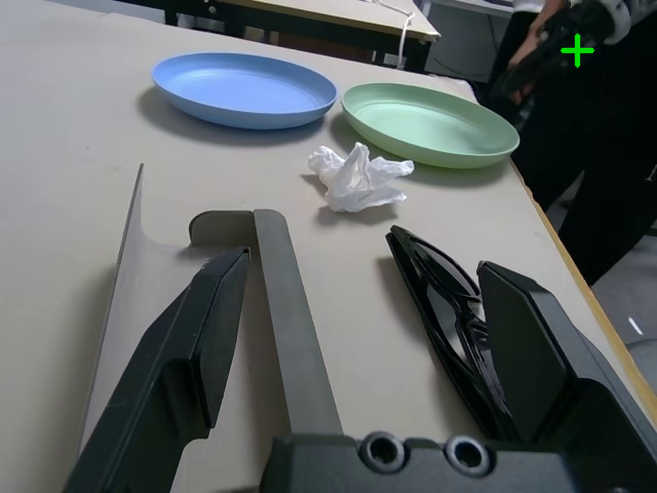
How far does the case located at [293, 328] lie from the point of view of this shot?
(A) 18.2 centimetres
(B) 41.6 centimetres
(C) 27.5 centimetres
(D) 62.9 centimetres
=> A
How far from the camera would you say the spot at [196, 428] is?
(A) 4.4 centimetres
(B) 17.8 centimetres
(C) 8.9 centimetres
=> C
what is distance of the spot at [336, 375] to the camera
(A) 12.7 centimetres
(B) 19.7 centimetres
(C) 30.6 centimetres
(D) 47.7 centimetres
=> B
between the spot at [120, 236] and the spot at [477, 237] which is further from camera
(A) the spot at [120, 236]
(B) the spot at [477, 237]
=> B
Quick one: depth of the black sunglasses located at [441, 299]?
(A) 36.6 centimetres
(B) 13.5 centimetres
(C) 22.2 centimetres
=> C
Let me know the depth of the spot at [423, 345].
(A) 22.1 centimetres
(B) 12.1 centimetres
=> A
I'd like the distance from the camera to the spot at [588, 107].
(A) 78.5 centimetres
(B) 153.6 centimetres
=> A
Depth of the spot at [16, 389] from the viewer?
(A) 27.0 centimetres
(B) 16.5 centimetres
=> B
